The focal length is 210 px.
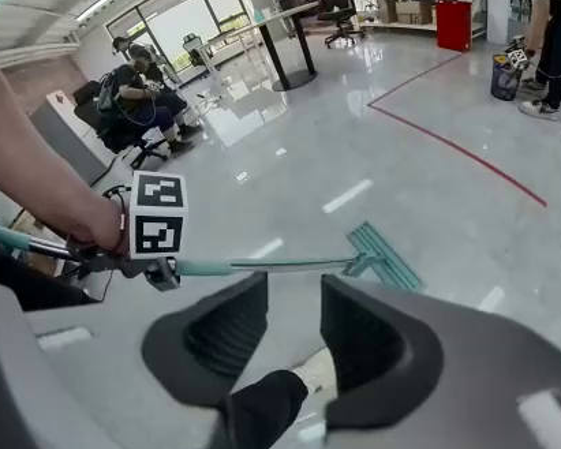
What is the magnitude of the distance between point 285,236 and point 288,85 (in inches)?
60.23

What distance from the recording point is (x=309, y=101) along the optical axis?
1443 mm

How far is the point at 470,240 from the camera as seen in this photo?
584 millimetres

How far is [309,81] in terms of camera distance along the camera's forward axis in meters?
1.610

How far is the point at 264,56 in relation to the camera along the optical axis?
272.4 centimetres

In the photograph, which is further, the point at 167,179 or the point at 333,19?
the point at 333,19

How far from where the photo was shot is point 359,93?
49.30 inches

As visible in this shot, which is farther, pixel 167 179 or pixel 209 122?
pixel 209 122

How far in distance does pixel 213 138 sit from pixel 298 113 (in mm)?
800

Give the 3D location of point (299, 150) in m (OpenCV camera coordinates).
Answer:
(0.114, -0.439, 1.172)

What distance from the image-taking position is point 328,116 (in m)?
1.245

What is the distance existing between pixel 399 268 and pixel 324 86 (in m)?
1.578

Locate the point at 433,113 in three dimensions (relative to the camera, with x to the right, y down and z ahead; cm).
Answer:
(89.2, -60.2, 90.0)

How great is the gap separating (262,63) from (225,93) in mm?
888

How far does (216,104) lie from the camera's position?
218.3 centimetres

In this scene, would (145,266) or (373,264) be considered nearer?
(145,266)

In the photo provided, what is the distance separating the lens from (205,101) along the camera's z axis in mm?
2408

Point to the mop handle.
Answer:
[260, 268]
